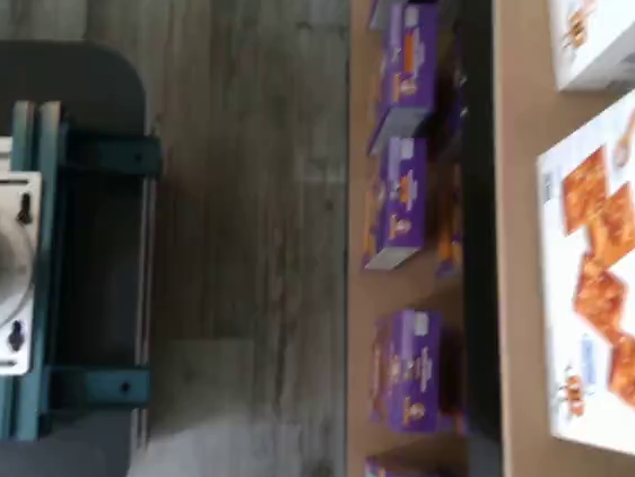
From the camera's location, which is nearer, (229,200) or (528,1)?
(528,1)

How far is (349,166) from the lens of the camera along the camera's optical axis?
40.76 inches

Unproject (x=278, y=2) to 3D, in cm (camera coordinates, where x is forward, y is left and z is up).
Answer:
(114.4, 6.5, 39.3)

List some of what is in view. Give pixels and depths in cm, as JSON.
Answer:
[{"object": "teal-bracketed mount", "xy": [38, 284], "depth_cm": 63.8}, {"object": "blue-topped box", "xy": [616, 284], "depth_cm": 27.1}]

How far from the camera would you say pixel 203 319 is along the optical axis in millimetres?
1033

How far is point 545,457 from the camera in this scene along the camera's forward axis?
32.9 cm

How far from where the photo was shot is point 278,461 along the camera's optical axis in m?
1.001

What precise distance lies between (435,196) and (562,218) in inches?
27.43

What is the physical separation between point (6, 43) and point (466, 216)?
57.9 centimetres

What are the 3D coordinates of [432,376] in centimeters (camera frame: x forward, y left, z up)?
(77.1, -13.0, -15.7)

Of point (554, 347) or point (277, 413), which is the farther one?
point (277, 413)

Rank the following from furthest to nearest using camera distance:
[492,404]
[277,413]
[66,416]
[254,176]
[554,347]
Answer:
1. [254,176]
2. [277,413]
3. [66,416]
4. [492,404]
5. [554,347]

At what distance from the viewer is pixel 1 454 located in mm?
670

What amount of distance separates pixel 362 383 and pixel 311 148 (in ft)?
1.257

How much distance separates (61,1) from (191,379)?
64.1cm

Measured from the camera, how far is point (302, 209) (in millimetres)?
1079

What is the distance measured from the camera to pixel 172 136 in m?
1.086

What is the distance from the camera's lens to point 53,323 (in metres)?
0.658
